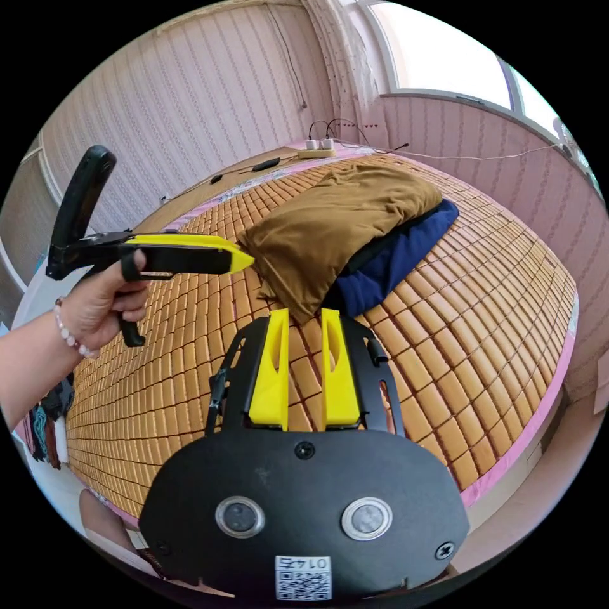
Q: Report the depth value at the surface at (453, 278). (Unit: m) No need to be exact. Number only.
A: 0.19
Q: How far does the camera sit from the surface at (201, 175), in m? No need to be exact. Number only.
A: 1.25
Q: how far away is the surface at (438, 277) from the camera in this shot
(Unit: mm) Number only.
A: 202
